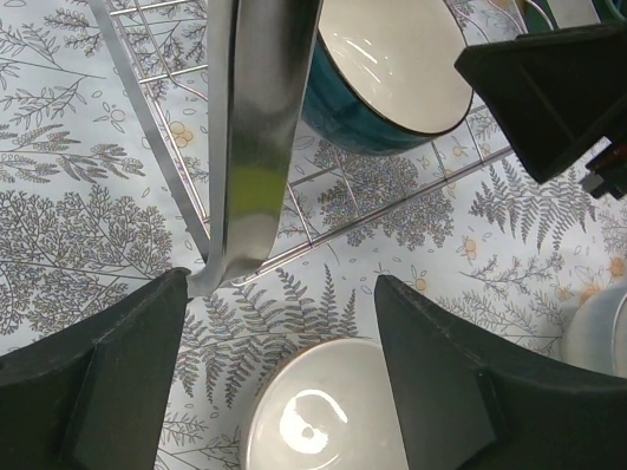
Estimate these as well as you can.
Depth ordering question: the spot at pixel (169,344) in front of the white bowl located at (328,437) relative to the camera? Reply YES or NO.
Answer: YES.
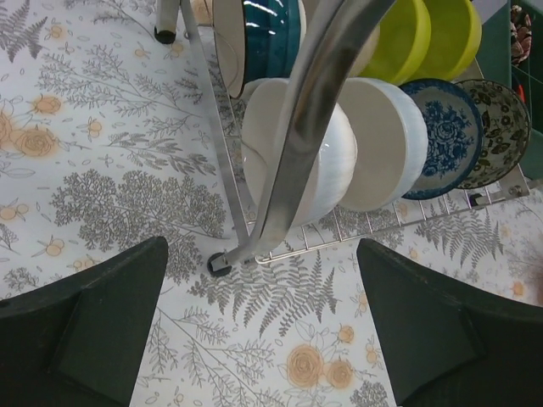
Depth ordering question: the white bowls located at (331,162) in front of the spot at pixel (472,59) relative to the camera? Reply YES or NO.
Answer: YES.
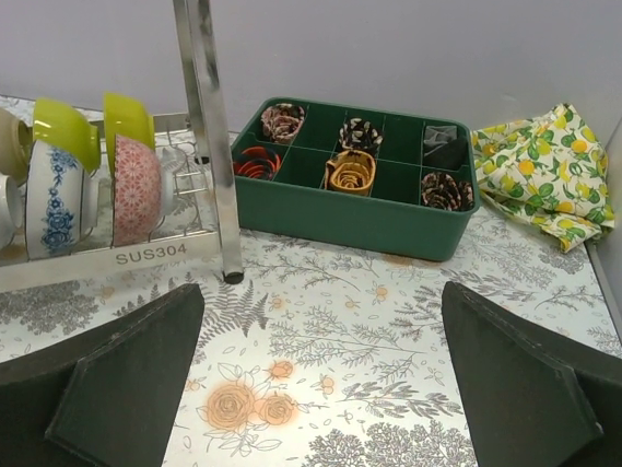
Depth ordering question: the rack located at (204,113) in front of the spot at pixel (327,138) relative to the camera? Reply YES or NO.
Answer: YES.
